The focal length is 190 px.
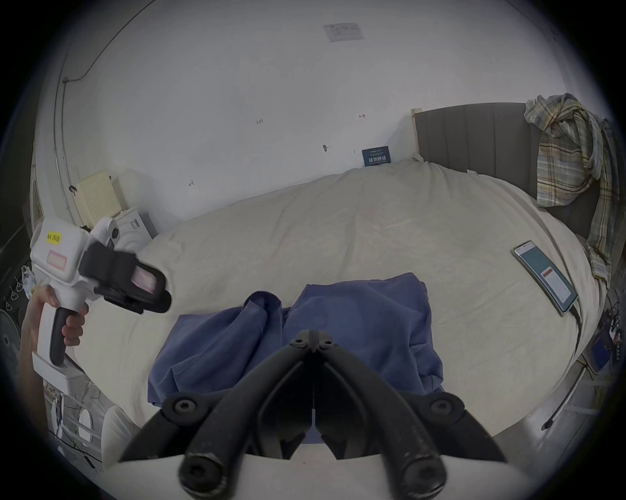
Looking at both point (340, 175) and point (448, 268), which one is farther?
point (340, 175)

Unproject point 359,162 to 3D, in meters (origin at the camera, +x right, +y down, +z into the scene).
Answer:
(0.289, -0.548, 1.054)

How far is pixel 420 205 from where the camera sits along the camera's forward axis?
417mm

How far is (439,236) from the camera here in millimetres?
305

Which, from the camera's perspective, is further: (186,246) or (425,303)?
(186,246)

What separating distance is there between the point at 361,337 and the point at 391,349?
3.4 centimetres

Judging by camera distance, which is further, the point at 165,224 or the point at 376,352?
the point at 165,224

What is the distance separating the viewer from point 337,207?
0.541 metres

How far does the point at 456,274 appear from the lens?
0.742ft

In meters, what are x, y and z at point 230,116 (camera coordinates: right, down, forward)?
(-0.520, -0.841, 0.890)

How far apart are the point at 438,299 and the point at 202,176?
142.2 cm

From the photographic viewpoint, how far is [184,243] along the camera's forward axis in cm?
67.8

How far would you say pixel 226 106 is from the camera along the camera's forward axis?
853 millimetres

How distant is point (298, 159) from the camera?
1057mm

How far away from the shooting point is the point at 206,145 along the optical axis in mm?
981

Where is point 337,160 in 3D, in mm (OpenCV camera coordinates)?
(155, -554, 1055)

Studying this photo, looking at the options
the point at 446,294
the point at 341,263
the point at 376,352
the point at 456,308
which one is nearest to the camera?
the point at 376,352

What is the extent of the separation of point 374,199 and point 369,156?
689mm

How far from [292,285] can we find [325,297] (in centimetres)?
9.1

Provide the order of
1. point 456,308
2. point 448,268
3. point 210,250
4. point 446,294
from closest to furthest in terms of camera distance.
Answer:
point 456,308 < point 446,294 < point 448,268 < point 210,250

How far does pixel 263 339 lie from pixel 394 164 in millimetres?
1064

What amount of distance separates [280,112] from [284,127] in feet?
0.332

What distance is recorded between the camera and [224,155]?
40.30 inches
